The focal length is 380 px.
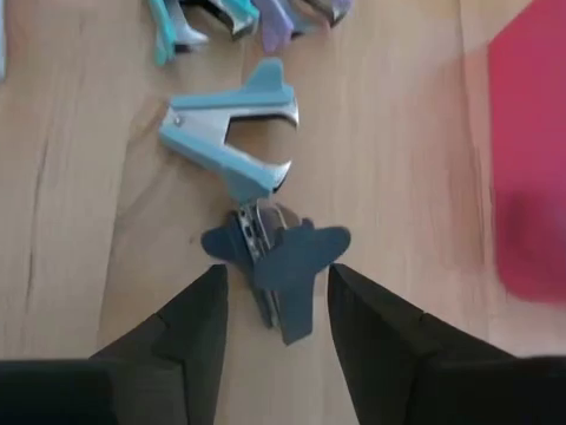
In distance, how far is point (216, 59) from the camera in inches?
6.95

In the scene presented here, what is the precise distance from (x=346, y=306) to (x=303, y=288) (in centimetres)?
4.3

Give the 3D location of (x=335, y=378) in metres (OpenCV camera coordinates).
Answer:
(0.022, 0.070, 0.164)

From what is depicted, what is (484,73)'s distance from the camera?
247mm

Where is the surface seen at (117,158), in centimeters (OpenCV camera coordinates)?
(-6.7, -2.2, 14.9)

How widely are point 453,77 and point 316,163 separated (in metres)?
0.114

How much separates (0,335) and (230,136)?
11.7cm

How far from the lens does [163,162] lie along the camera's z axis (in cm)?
15.6

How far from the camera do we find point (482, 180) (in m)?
0.225

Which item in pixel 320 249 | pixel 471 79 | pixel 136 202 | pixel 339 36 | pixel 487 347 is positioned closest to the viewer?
pixel 487 347

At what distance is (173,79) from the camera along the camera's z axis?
0.166 m

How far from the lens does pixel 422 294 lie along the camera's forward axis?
0.628 ft

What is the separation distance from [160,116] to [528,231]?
0.606ft

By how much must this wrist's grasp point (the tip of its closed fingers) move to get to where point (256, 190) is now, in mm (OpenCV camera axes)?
(-10, -27, 36)

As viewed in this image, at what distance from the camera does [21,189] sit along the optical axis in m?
0.133

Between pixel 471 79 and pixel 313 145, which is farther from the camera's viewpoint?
pixel 471 79

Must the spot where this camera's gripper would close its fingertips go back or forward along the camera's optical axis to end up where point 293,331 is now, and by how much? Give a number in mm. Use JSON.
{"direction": "forward", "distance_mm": 34}

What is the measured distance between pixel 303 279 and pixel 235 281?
0.040 m

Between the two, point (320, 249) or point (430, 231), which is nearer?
point (320, 249)

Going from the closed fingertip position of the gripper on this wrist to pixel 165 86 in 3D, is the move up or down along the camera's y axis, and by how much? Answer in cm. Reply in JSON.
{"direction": "up", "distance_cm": 7.5}

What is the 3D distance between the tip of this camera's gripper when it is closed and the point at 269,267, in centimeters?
1.2

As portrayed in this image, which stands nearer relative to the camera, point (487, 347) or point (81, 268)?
point (487, 347)

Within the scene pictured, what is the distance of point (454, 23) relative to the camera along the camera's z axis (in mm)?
248

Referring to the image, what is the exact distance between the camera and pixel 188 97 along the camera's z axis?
15.2 centimetres

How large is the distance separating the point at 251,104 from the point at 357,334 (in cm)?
10.1

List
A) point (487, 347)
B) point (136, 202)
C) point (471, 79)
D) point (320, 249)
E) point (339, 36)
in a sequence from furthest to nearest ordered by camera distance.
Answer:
1. point (471, 79)
2. point (339, 36)
3. point (136, 202)
4. point (320, 249)
5. point (487, 347)

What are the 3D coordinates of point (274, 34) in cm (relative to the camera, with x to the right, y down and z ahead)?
(-0.5, -8.2, 17.8)
